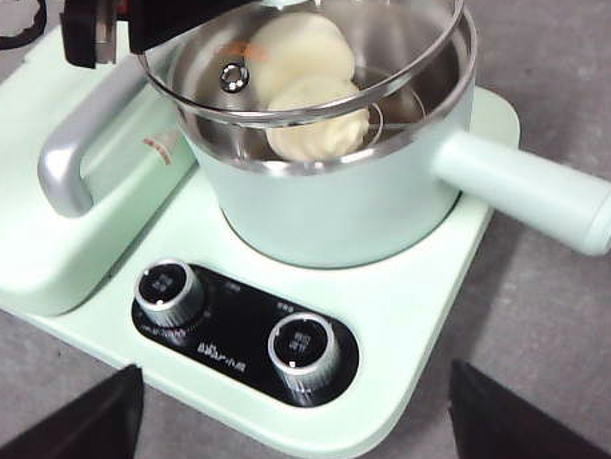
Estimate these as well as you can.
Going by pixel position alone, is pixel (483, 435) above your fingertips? No
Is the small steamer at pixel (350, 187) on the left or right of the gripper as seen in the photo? Right
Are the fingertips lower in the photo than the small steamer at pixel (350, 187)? Yes
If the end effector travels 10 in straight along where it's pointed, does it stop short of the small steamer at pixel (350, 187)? No
